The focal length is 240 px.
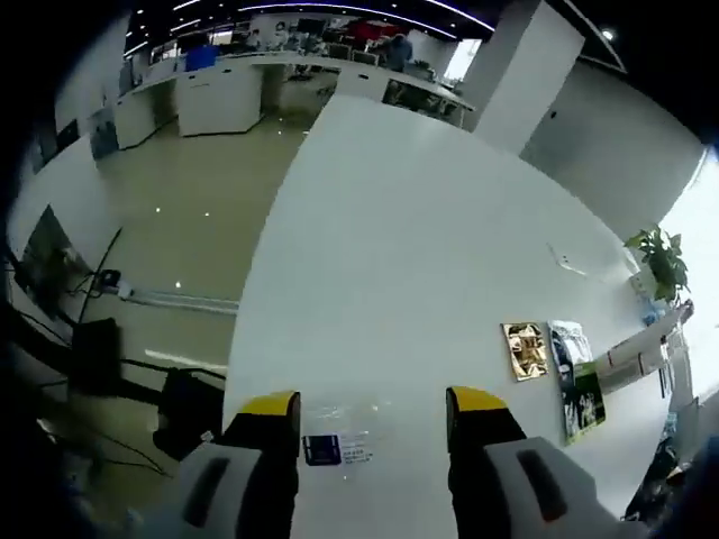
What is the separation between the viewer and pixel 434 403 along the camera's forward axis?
0.605ft

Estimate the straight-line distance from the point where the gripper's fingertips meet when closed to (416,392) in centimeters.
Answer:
7.2

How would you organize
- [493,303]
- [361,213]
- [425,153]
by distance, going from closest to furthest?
[361,213]
[493,303]
[425,153]

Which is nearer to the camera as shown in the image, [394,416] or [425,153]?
[394,416]

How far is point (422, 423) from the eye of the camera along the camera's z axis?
0.551 ft

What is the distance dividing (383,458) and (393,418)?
0.032m

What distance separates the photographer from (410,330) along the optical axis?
19.0 centimetres

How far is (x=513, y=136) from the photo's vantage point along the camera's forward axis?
1.817 meters

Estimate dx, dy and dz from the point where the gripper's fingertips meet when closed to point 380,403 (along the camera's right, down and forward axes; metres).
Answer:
(0.010, 0.030, 0.023)

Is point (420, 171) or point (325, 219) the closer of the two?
point (325, 219)

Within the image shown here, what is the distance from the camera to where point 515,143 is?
6.210 feet

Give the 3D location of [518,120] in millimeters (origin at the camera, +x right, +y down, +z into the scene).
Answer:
(1516, -1680, 1626)

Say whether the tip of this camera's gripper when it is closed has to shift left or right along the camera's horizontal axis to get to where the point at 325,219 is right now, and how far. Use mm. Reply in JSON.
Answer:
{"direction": "left", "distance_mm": 32}

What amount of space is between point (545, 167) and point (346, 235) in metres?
3.232

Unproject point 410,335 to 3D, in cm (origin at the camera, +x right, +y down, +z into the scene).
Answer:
(3.3, 4.1, 19.0)

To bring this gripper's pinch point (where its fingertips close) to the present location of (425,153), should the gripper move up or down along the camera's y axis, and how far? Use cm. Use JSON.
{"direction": "up", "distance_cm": 28.2}

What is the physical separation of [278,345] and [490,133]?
2.701 metres

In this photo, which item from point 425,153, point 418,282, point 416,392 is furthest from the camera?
point 425,153

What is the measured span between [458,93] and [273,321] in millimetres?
2827

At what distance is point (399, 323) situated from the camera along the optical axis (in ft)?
0.603

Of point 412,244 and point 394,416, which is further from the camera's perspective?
point 412,244

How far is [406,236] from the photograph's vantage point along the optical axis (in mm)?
228

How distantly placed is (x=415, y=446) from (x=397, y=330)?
0.098m

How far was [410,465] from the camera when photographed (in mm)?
145

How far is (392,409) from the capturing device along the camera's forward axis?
152 mm

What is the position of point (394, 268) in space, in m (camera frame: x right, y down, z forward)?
(0.021, -0.014, 0.199)

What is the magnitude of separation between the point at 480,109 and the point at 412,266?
7.841ft
